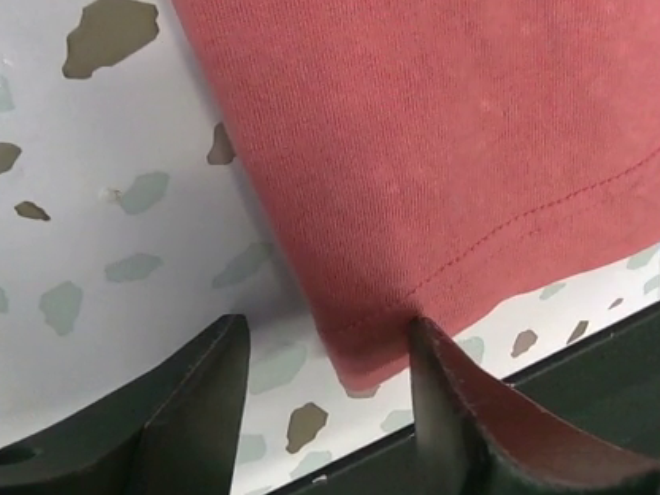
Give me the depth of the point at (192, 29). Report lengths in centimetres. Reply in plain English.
Looking through the camera, the point at (192, 29) is about 11.0 centimetres away.
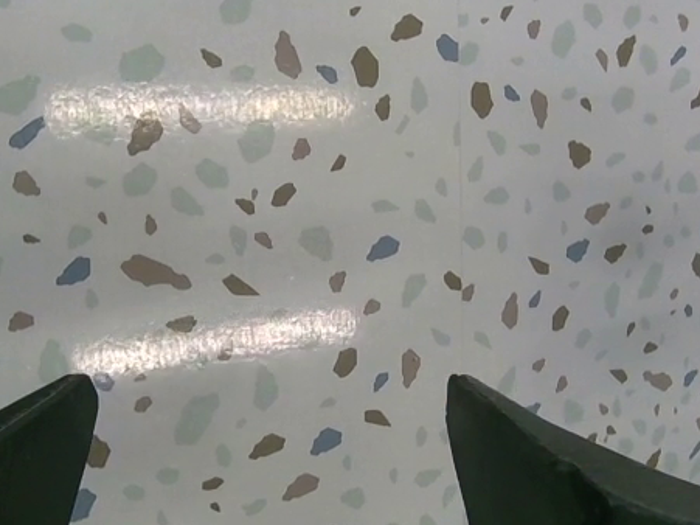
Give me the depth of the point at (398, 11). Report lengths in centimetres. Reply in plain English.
Looking through the camera, the point at (398, 11) is about 30.1 centimetres away.
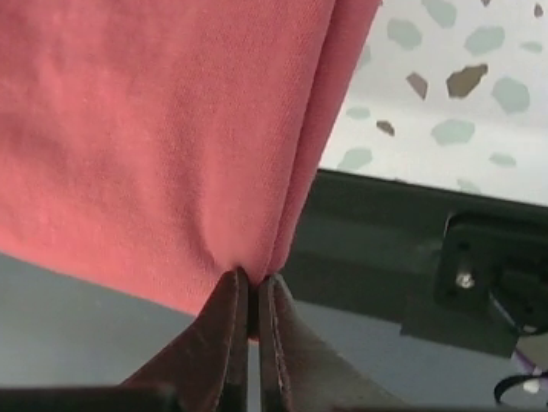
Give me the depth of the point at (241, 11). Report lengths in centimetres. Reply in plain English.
Looking through the camera, the point at (241, 11) is about 17.4 centimetres away.
